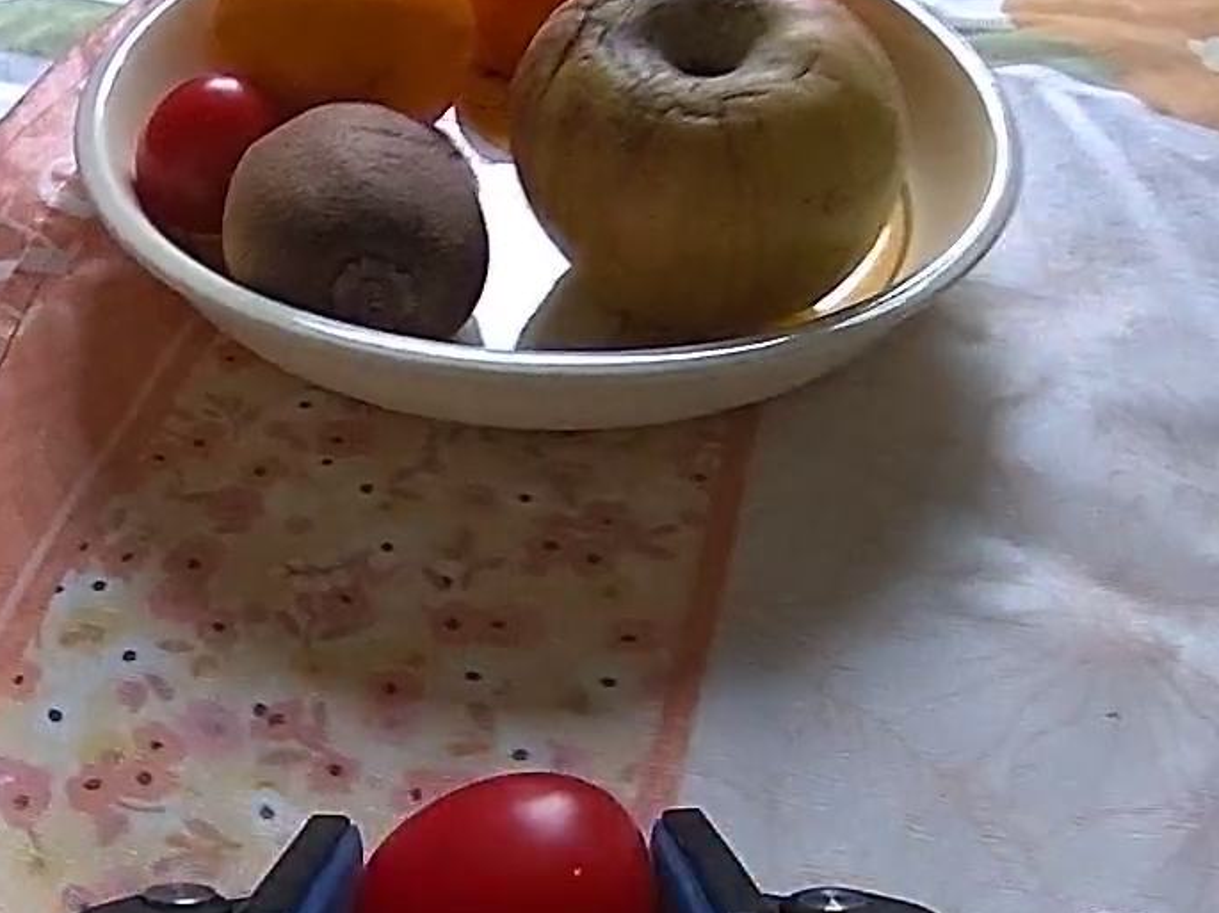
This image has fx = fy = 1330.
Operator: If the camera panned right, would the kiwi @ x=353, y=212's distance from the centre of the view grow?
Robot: Yes
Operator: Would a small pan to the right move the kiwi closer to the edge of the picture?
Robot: Yes
